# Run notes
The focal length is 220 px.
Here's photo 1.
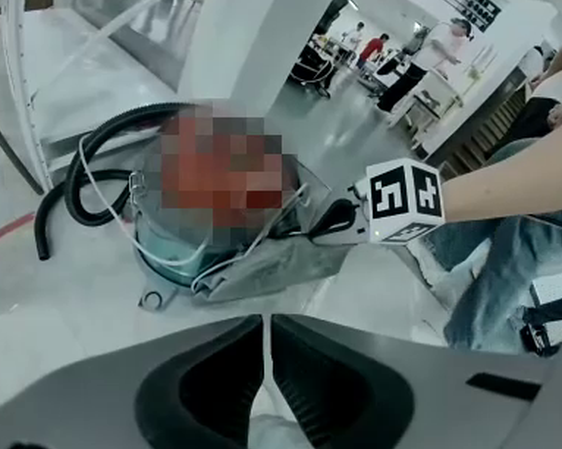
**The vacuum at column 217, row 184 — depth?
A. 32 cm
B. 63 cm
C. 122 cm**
A

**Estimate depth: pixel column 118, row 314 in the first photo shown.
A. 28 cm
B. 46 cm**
B

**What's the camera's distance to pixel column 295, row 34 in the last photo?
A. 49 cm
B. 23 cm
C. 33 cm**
A

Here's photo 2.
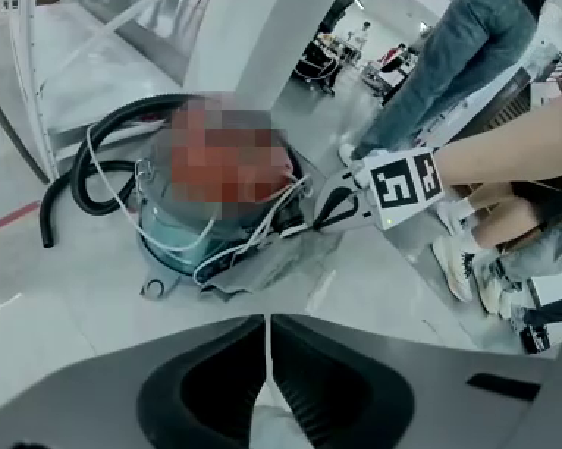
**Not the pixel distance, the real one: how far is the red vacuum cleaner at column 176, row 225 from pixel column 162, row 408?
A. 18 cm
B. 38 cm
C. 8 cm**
B

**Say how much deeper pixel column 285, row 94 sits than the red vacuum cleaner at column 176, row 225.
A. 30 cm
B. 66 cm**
B

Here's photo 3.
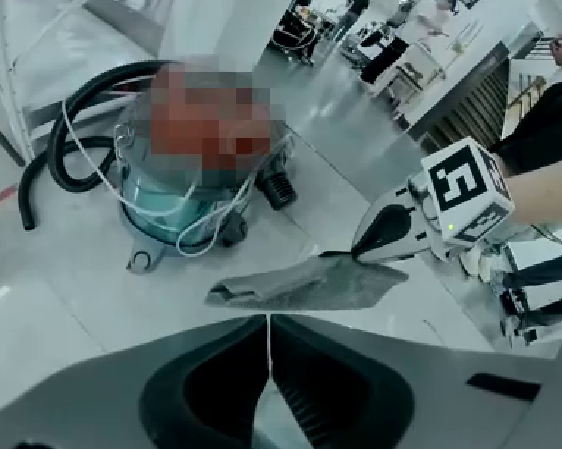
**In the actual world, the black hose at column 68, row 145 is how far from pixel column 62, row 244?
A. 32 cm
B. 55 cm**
A

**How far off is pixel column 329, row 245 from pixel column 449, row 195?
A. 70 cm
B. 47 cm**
B

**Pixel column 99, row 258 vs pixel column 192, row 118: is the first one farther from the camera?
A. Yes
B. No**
A

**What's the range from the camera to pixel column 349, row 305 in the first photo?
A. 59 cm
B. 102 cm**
A

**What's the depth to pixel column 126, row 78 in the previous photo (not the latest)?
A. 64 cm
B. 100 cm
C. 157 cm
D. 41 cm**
A

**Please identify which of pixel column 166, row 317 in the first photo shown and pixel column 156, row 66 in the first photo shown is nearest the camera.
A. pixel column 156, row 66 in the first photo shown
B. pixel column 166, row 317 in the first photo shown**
B

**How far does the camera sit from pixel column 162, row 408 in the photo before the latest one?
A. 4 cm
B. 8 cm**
A

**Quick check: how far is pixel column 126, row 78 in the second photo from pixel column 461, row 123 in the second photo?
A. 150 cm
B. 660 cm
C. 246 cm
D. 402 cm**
C

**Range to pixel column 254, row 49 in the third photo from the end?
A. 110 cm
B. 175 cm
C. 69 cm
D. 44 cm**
D

